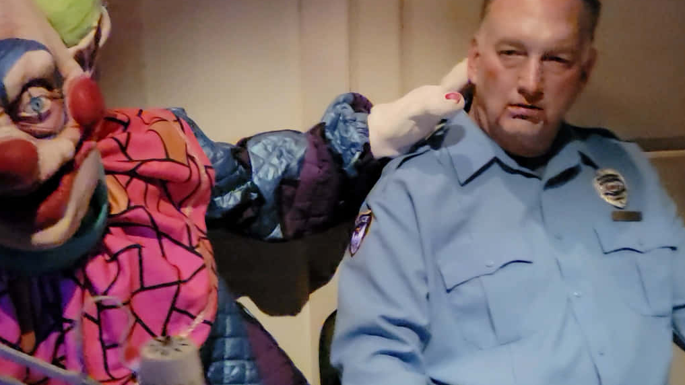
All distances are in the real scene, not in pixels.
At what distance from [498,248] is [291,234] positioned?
0.91ft

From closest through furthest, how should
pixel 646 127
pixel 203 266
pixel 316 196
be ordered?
pixel 203 266 < pixel 316 196 < pixel 646 127

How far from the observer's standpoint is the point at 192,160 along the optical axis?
1093mm

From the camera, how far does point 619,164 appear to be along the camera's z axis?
4.11 ft

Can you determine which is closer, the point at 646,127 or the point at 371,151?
the point at 371,151

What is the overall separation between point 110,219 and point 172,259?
8cm

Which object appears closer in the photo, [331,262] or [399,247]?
[399,247]

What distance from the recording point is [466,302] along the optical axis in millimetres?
1129

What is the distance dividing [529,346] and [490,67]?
36cm

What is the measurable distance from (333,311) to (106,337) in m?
0.49

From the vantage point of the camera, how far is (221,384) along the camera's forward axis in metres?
1.08

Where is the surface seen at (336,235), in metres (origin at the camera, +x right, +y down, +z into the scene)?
(-0.01, 0.07, 1.37)

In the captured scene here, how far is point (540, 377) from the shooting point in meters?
1.11

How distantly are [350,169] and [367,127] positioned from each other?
6cm

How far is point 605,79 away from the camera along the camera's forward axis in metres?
1.42

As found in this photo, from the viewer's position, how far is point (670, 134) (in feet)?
4.78

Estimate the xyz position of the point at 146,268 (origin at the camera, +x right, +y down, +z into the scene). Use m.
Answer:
(-0.22, 0.09, 0.99)

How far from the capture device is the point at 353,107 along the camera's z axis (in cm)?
123

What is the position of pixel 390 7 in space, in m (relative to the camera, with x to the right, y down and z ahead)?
(0.07, -0.27, 1.32)

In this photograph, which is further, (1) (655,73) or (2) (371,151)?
(1) (655,73)

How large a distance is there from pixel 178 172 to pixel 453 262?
1.20 feet

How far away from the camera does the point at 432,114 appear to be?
3.80 ft

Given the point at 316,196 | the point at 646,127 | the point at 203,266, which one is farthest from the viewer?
the point at 646,127
